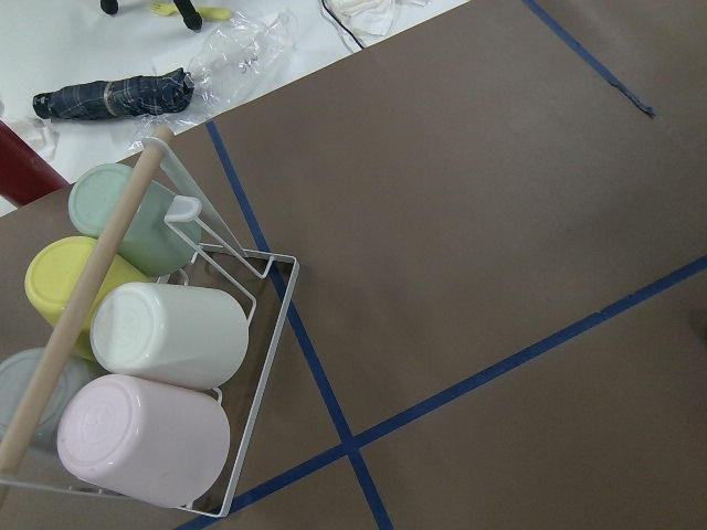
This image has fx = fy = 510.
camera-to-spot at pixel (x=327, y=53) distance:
76.3 cm
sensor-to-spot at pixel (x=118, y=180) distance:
35.3 cm
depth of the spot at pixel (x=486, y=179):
50.5 cm
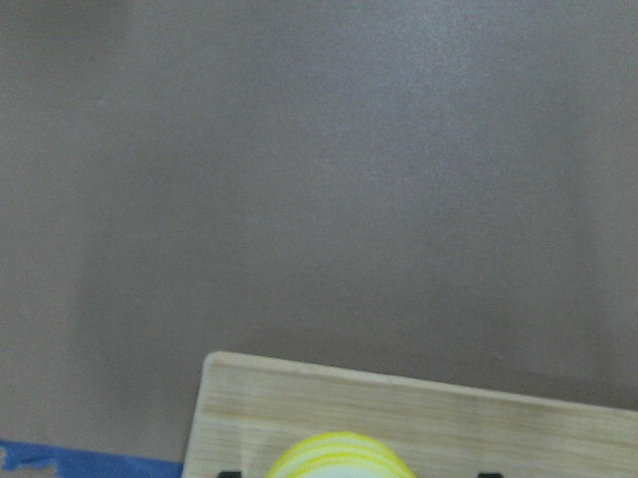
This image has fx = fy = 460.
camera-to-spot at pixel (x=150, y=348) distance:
17.8 cm
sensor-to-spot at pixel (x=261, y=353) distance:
17.9 cm
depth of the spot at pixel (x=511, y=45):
21.4 cm
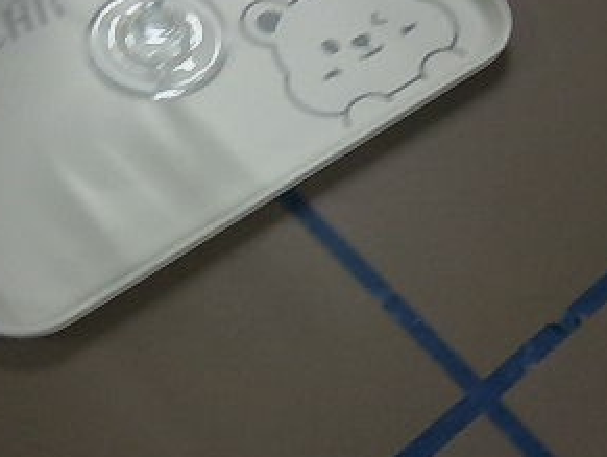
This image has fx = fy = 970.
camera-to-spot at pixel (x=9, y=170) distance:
45.0 cm
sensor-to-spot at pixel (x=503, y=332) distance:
42.8 cm
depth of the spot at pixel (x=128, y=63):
48.0 cm
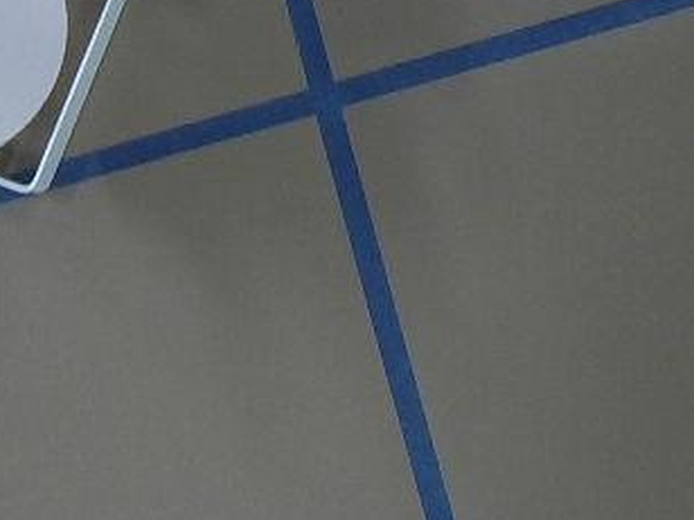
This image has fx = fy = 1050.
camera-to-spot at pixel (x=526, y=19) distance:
39.2 cm
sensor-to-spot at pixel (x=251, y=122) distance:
40.0 cm
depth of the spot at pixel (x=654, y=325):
39.0 cm
